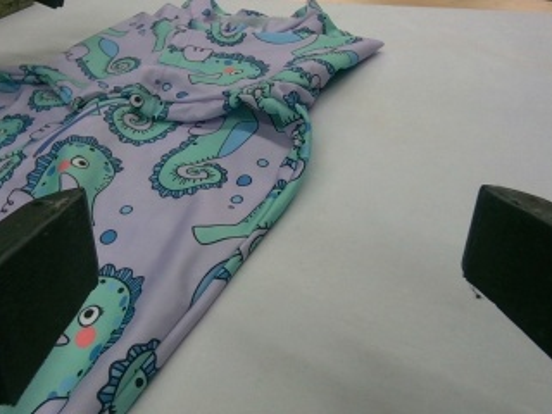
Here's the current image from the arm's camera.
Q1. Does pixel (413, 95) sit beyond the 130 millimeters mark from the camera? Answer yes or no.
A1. yes

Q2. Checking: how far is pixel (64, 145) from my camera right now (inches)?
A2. 7.8 inches

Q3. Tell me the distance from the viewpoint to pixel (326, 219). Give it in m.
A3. 0.174 meters

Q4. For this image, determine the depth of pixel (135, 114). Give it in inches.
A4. 9.5 inches

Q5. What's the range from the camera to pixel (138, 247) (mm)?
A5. 163 millimeters

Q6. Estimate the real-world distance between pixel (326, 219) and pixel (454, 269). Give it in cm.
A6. 5.5 centimeters

